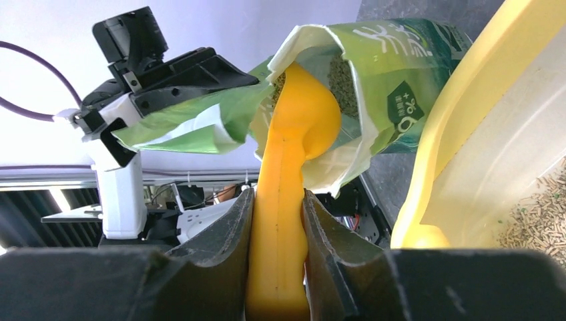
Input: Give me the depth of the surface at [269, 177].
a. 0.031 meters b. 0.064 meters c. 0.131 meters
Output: c
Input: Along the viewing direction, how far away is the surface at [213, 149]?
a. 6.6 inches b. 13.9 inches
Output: a
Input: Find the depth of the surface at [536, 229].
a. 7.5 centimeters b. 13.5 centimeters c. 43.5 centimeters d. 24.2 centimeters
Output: d
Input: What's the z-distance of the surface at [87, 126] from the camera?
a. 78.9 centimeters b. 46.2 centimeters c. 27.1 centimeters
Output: c
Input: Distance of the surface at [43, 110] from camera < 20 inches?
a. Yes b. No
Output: b
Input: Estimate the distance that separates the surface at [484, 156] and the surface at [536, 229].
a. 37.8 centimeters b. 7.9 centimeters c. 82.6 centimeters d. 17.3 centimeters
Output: b
